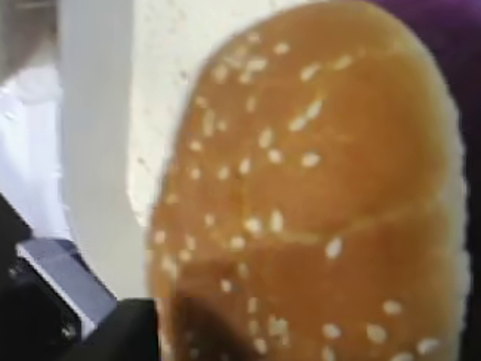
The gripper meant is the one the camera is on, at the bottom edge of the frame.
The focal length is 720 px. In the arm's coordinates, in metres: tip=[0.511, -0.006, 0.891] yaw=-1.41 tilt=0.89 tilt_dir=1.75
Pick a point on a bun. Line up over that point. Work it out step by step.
Bun: pixel (313, 253)
Going straight down, the gripper lands at: (285, 356)
Error right in the image ≈ 0.017 m
Error up in the image ≈ 0.032 m
Image right, in the arm's axes = (cos(yaw), sin(yaw)) = (cos(-1.41), sin(-1.41)) = (0.160, -0.987)
Image up, in the arm's axes = (-sin(yaw), cos(yaw)) = (0.987, 0.160)
Move = error right × image right + error up × image up = 0.017 × (0.160, -0.987) + 0.032 × (0.987, 0.160) = (0.034, -0.012) m
Target = tip + move = (0.511, -0.006) + (0.034, -0.012) = (0.545, -0.018) m
Distance to move = √(0.034² + (-0.012)²) = 0.036 m
Lined up before the move (within 0.02 m)? 0.036 ≥ 0.02, so no
